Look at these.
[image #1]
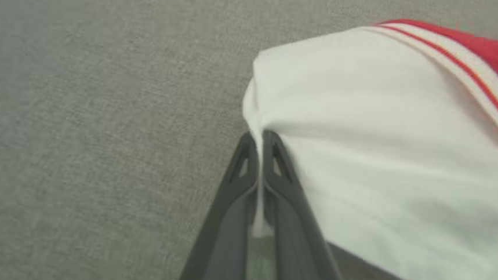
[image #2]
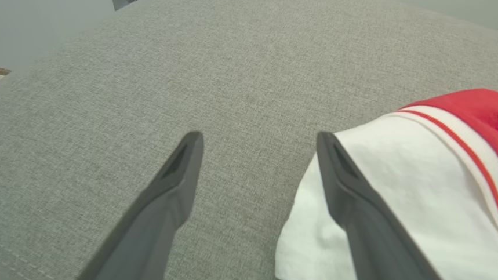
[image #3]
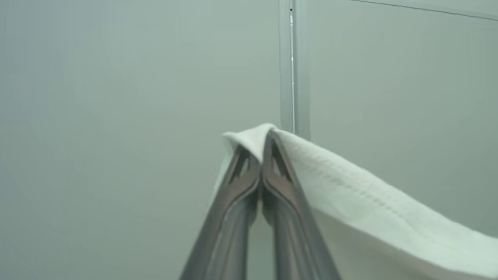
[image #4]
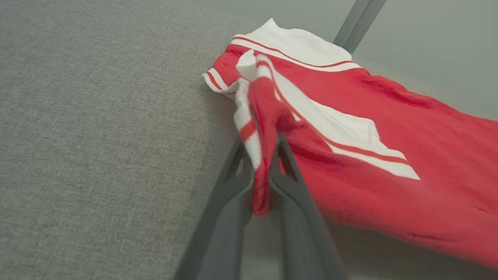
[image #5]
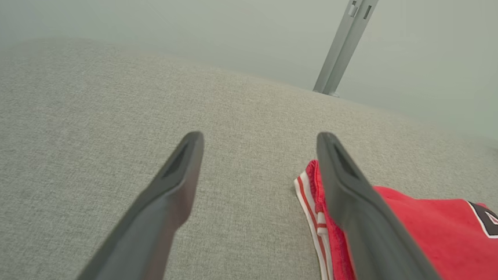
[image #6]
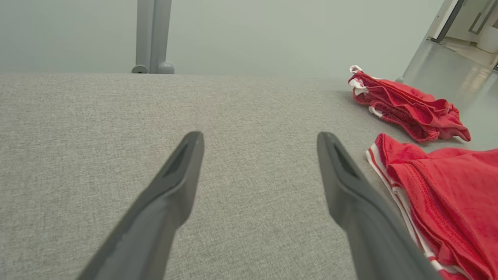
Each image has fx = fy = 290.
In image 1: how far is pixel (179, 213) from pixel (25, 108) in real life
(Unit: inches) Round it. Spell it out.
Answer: four inches
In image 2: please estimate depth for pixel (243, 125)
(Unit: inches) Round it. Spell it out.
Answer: seven inches
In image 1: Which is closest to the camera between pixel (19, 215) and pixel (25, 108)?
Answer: pixel (19, 215)
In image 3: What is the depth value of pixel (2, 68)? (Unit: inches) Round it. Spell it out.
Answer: seventeen inches
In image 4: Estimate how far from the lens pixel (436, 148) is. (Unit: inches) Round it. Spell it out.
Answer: ten inches
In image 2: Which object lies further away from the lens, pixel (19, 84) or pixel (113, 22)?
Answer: pixel (113, 22)
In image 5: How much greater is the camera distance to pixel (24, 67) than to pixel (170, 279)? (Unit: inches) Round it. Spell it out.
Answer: five inches
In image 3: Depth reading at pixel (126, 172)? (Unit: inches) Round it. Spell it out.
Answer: nineteen inches
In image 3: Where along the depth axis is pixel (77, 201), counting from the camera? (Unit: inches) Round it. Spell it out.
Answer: eighteen inches
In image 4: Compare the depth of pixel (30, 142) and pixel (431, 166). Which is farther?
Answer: pixel (431, 166)
